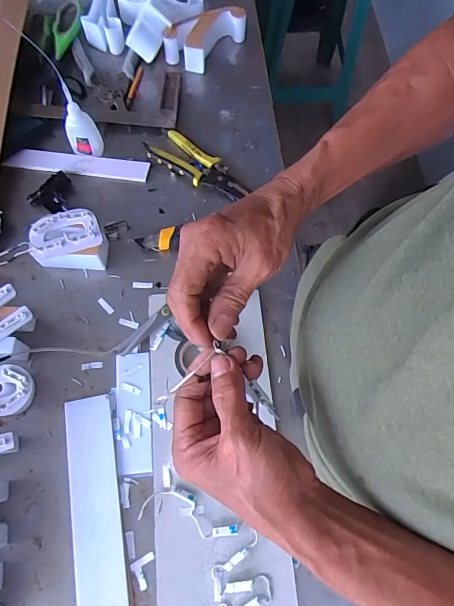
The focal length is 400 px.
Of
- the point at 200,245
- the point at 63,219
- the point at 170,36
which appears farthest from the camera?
the point at 170,36

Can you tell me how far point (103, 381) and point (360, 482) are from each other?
306mm

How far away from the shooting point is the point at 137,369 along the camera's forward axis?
470mm

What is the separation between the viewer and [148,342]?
1.586 feet

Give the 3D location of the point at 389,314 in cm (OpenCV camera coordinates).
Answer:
(10.5, 0.7, 25.6)

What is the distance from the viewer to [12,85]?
0.583 metres

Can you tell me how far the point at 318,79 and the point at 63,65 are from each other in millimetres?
1235

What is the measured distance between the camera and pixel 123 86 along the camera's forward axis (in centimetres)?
61.0

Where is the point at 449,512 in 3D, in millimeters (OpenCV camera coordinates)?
(130, 122, 232)

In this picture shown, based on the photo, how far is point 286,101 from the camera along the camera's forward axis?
1406mm

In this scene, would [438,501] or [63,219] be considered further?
[63,219]

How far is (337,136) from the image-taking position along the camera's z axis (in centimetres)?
31.4

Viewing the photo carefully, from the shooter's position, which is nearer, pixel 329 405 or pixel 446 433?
pixel 446 433

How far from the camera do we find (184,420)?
288mm

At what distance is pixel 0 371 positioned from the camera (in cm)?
42.5

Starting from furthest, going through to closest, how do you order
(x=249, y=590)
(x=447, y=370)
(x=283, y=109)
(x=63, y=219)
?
(x=283, y=109)
(x=63, y=219)
(x=249, y=590)
(x=447, y=370)

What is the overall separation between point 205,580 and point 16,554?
0.196 meters

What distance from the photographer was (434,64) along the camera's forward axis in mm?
314

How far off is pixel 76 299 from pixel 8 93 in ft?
1.091

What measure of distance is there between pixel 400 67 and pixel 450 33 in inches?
1.84

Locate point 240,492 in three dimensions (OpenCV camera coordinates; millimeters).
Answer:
(9, 120, 251)

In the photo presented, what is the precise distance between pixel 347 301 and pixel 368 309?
23 mm

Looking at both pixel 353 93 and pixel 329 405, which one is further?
pixel 353 93
